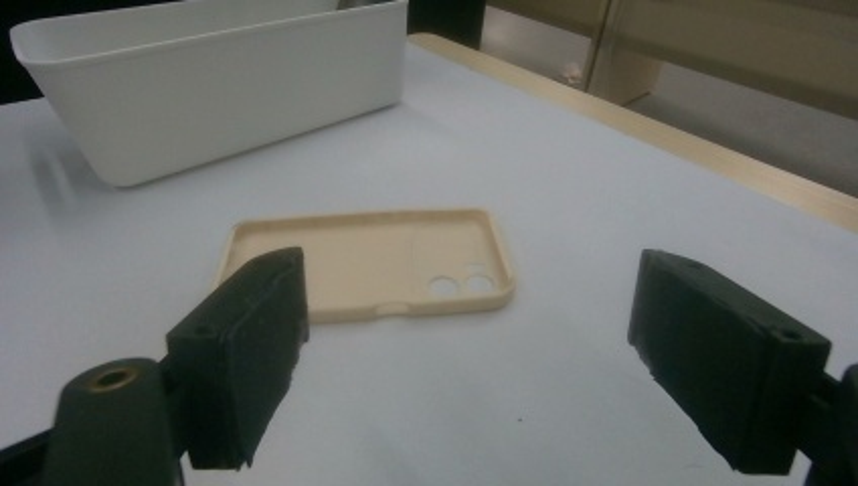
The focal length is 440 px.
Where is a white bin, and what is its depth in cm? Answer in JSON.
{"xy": [233, 92], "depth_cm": 32.0}
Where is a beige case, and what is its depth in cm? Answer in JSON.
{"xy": [355, 258], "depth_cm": 26.8}
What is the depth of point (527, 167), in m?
0.353
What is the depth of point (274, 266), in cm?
8.5
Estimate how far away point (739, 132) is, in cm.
182.8
